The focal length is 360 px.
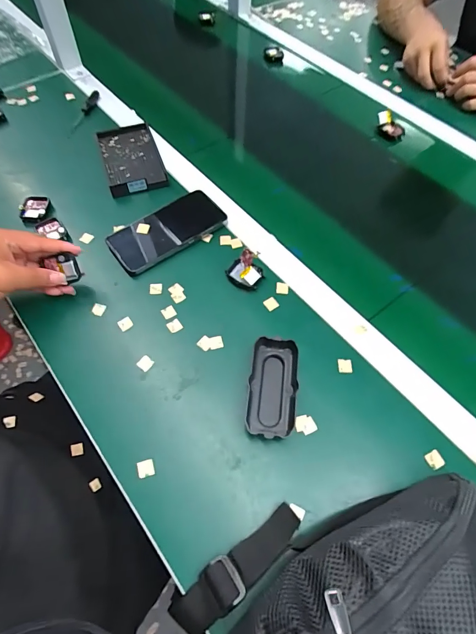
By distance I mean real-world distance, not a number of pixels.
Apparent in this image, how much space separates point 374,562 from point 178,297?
1.125 ft

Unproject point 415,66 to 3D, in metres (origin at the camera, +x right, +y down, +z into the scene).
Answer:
(0.349, -0.492, 0.722)

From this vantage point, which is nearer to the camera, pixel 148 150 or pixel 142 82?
pixel 148 150

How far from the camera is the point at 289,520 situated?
1.076ft

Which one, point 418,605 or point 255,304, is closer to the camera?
point 418,605

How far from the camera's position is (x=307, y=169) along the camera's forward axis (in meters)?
1.549

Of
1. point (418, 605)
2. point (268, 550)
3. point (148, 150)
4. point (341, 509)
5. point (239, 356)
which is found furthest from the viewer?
point (148, 150)

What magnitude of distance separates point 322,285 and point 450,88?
0.564m

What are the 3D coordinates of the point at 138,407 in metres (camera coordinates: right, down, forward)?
(-0.110, 0.100, 0.398)

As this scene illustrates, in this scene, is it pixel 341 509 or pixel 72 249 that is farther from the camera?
pixel 72 249

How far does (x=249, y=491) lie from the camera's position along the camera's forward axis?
1.172 feet

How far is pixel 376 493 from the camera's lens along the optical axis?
0.359m

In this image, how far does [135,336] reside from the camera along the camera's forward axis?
448 mm

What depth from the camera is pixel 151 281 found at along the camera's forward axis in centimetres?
48.7

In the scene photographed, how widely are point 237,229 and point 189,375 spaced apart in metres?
0.249

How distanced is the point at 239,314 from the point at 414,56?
0.658 meters

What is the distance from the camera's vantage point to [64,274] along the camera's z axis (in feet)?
1.456

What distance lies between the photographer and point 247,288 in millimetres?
479

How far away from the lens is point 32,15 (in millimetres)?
854

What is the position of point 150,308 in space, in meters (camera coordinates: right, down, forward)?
(-0.112, -0.010, 0.465)

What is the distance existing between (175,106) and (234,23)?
0.250 metres

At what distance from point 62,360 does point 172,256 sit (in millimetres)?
193

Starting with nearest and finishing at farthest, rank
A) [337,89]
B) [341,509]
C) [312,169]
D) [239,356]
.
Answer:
1. [341,509]
2. [239,356]
3. [337,89]
4. [312,169]
